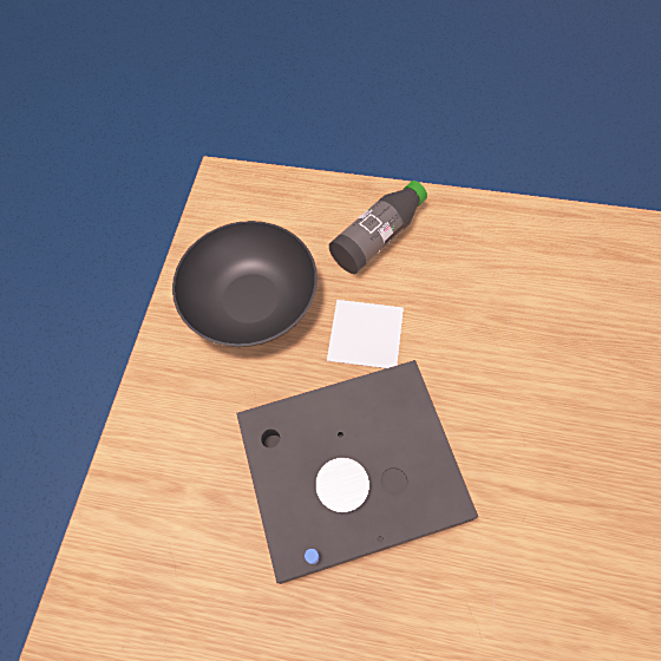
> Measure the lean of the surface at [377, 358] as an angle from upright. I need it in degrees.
90
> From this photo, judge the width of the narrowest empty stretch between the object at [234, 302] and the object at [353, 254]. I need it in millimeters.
30
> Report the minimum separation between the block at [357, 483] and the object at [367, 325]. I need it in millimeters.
6
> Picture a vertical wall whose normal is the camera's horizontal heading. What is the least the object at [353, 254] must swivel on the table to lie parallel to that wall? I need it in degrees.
46
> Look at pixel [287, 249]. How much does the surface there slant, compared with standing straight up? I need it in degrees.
36
